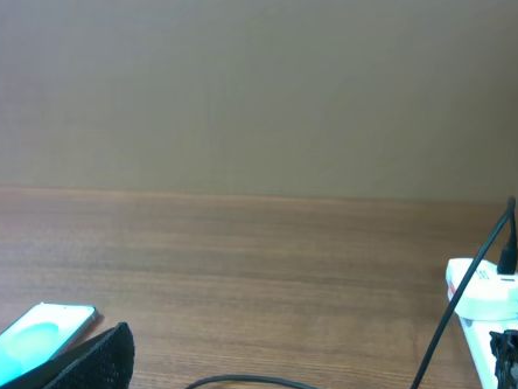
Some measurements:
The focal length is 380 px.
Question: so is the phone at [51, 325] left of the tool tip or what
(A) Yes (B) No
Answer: A

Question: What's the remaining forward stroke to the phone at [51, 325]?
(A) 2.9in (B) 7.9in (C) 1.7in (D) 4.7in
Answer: B

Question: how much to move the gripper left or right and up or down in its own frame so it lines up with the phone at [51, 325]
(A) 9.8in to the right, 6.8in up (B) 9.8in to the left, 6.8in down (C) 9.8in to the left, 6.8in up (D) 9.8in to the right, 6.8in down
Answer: B

